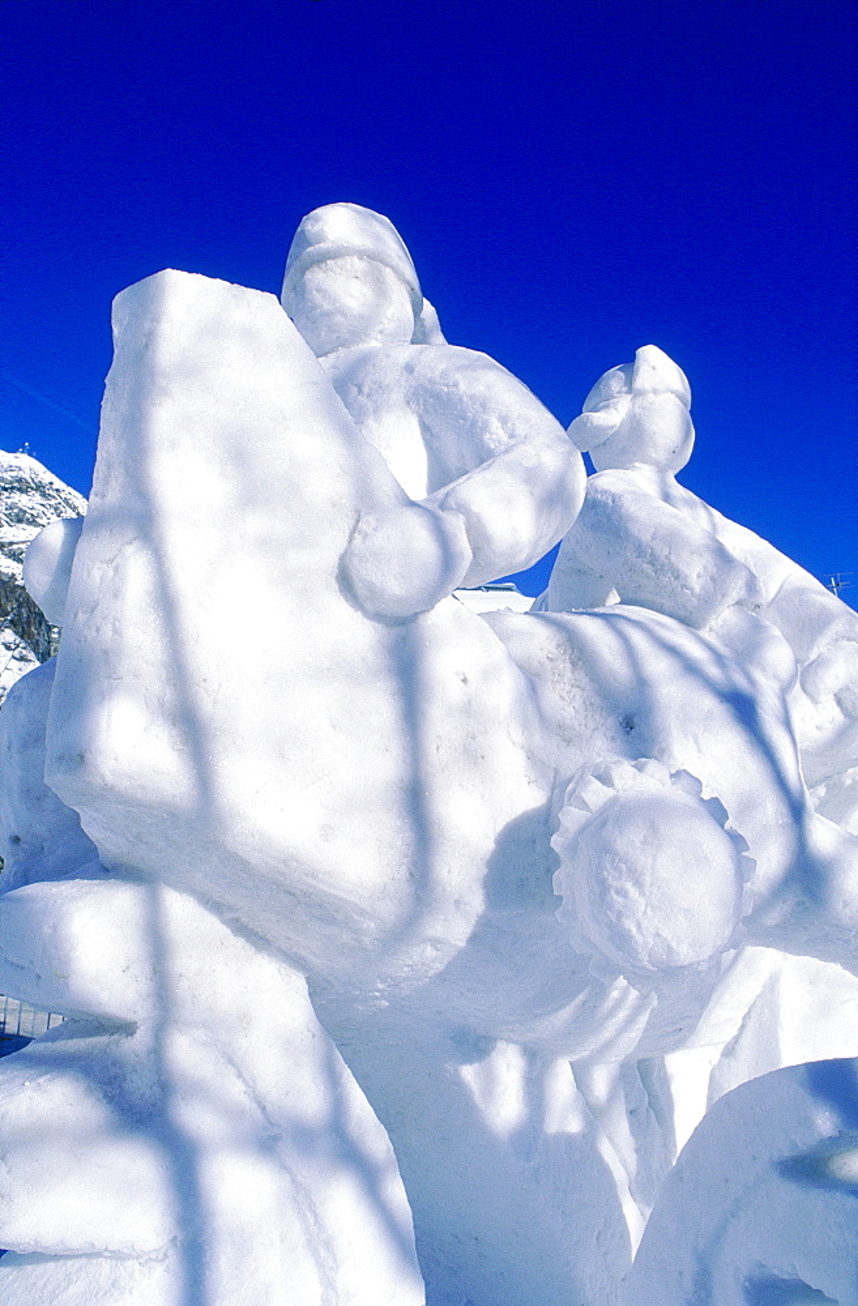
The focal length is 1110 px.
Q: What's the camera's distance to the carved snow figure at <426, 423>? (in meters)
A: 2.88 meters
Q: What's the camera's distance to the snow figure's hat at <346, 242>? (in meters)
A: 3.16 meters
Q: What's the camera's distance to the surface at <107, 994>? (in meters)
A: 1.97 meters
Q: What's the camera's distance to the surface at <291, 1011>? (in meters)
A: 2.09 meters
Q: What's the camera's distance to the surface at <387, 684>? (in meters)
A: 2.07 meters
